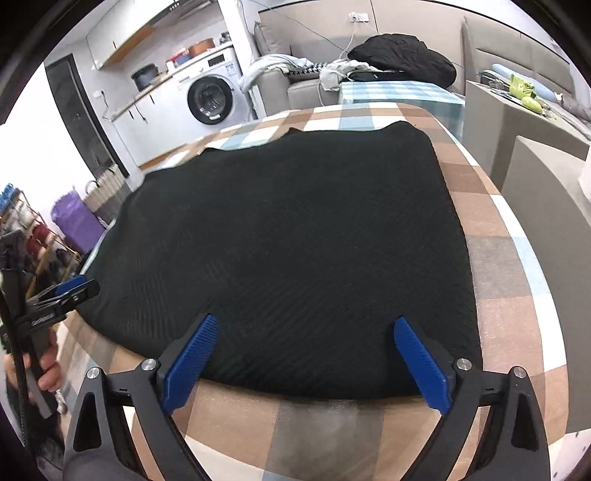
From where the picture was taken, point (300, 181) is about 11 in away.
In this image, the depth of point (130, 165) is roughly 95 in.
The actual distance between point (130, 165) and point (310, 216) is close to 141 in.
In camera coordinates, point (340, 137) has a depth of 13 in.
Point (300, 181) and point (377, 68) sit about 69 in from each other.
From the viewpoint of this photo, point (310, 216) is 9 in away.
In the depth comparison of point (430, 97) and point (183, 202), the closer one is point (183, 202).
